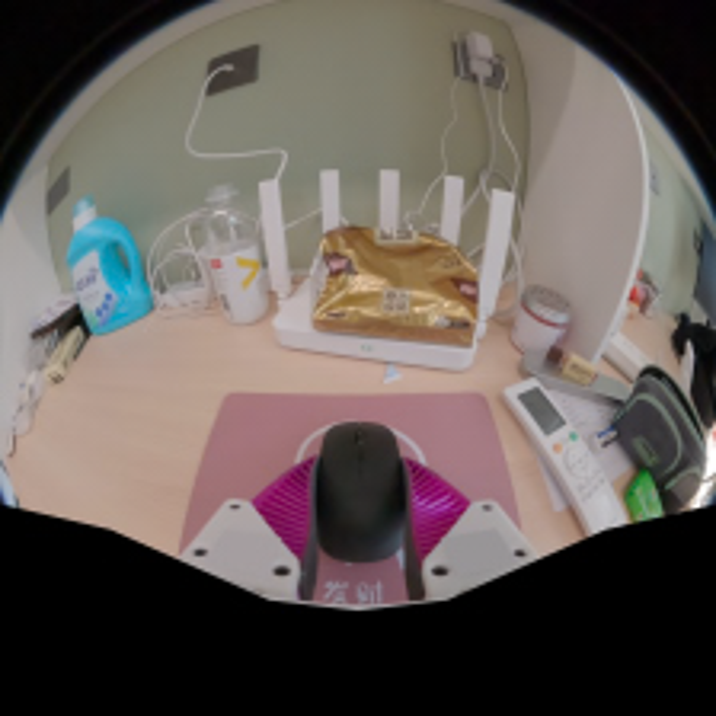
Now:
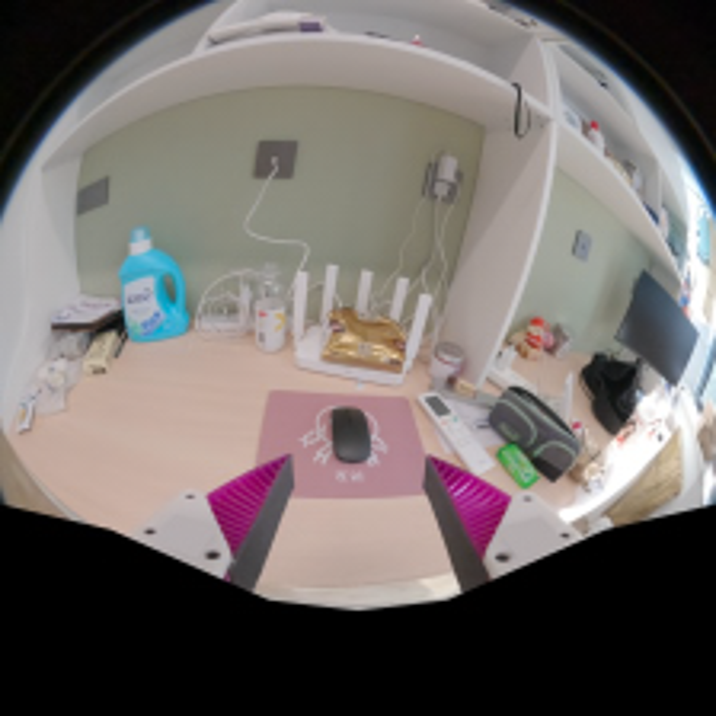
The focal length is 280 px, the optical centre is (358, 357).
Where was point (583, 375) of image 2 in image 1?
[677, 344]
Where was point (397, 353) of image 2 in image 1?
[463, 304]
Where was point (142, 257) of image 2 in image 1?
[84, 230]
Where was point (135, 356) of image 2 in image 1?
[92, 354]
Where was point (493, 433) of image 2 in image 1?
[619, 452]
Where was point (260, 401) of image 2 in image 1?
[207, 415]
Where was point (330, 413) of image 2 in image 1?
[323, 441]
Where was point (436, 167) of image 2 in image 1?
[464, 47]
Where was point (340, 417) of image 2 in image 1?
[341, 456]
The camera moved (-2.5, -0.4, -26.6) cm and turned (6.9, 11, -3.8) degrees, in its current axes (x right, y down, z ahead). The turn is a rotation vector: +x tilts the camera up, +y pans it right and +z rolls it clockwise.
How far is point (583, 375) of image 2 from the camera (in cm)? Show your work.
Same point in image 1: (677, 344)
Lens distortion: too large to triangulate
Depth by eye ≈ 72.1 cm
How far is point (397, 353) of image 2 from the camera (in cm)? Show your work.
Same point in image 1: (463, 304)
Lens distortion: small
Corrected for the turn = (463, 304) rotated by (-6.9, -11, 3.8) degrees = (406, 345)
Shift in x = 406 - 397 = 9 px, too small to triangulate
Depth by eye ≈ 52.0 cm
